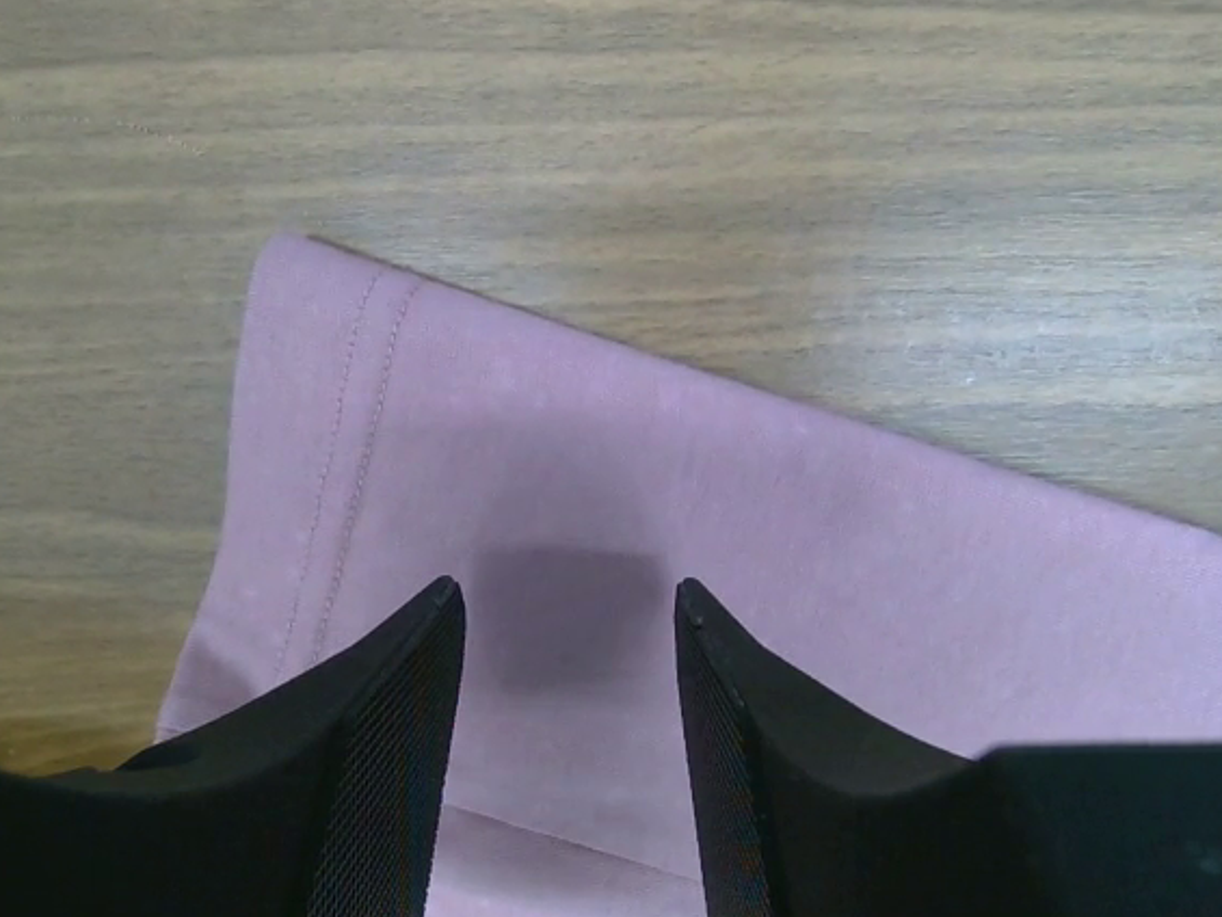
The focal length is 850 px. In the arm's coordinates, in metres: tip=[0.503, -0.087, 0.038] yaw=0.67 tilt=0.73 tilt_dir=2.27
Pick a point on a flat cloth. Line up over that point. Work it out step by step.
Flat cloth: at (812, 548)
Spot straight below the gripper: (569, 574)
Gap right in the picture ≈ 0.046 m
Gap up in the picture ≈ 0.005 m
Picture right, in the arm's axes = (cos(yaw), sin(yaw)) = (cos(0.67), sin(0.67)) = (0.784, 0.621)
Picture up, in the arm's axes = (-sin(yaw), cos(yaw)) = (-0.621, 0.784)
Move = gap right × picture right + gap up × picture up = 0.046 × (0.784, 0.621) + 0.005 × (-0.621, 0.784) = (0.033, 0.032) m
New position = tip + move = (0.503, -0.087) + (0.033, 0.032) = (0.536, -0.055) m
Length of the move = √(0.033² + 0.032²) = 0.046 m
Lined up already (within 0.02 m)? 0.046 ≥ 0.02, so no
